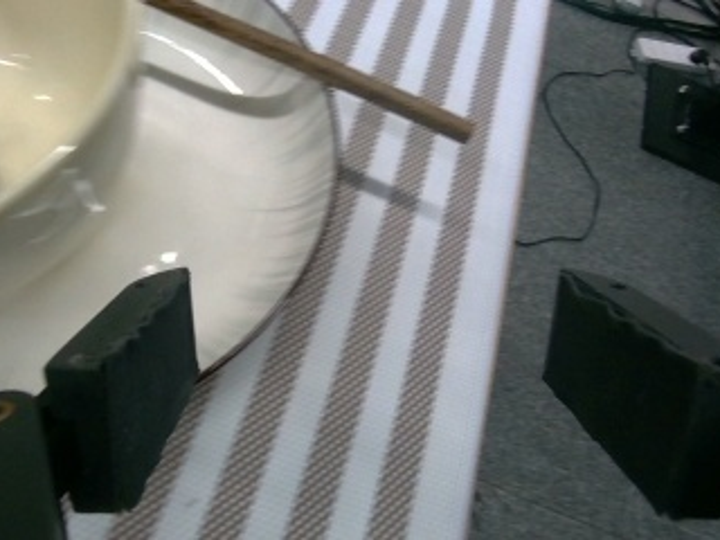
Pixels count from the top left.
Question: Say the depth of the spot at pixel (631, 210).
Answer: Depth: 44.0 inches.

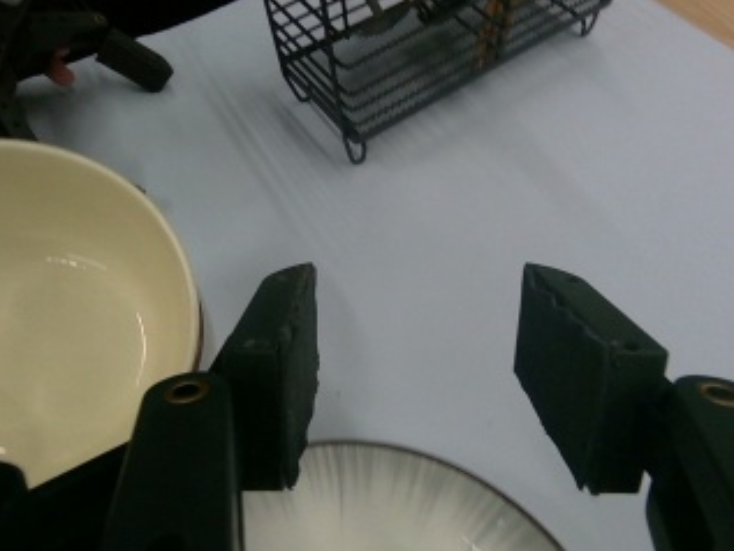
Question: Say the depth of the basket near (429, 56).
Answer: Depth: 13.0 inches.

